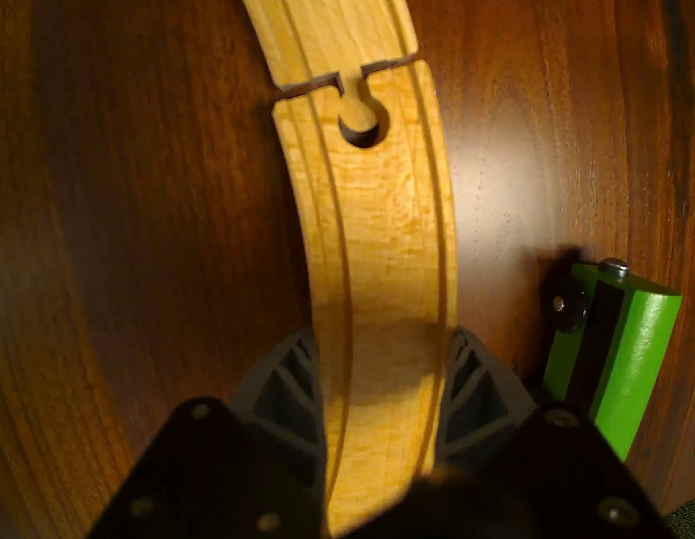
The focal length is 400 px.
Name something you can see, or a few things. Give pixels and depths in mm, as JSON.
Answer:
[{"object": "green train", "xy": [617, 353], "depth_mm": 106}]

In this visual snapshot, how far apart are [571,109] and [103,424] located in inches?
7.57

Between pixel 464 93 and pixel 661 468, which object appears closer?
pixel 464 93

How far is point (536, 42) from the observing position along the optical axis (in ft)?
0.365

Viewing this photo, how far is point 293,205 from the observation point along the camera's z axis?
11.8 cm

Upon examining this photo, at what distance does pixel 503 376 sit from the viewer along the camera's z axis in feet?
0.286

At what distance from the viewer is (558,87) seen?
116mm

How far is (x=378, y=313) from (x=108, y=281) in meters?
0.082

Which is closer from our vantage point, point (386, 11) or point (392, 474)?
point (386, 11)

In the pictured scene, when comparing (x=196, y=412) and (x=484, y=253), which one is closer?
(x=196, y=412)

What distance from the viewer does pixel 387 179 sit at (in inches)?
3.98

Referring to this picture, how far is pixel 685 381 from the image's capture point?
161 mm

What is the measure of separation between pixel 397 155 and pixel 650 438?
0.622ft

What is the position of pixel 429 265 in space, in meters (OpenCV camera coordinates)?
(0.023, -0.001, 0.109)

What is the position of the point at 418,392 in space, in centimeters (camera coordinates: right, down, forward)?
(2.2, 3.8, 12.1)

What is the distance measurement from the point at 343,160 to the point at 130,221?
0.066 meters

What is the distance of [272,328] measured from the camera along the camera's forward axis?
0.419ft

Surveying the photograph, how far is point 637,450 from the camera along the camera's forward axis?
6.65 inches
